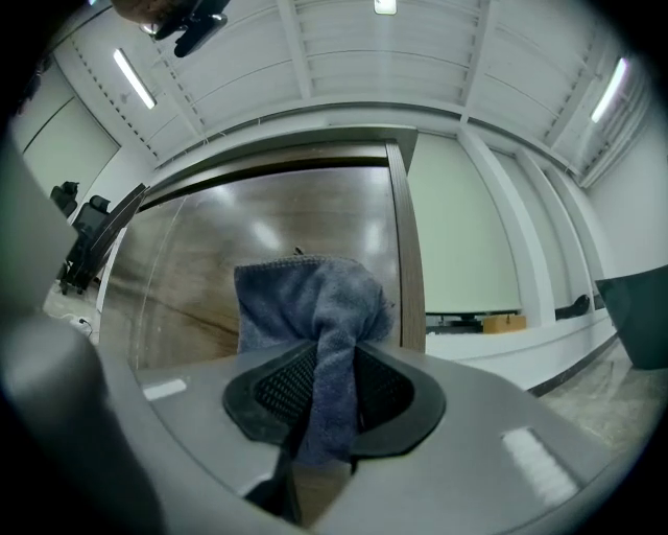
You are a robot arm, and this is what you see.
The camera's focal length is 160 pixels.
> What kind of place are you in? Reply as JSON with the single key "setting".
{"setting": "indoor office-like room"}
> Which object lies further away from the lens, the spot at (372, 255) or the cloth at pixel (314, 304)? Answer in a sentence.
The spot at (372, 255) is further.
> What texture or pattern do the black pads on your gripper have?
A mesh-like grid of small bumps
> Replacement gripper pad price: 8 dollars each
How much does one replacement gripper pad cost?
One replacement gripper pad costs 8 dollars.
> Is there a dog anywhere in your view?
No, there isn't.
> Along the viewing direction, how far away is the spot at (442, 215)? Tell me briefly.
Looks like 91.9cm.
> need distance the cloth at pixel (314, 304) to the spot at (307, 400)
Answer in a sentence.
It's about 6.7cm.
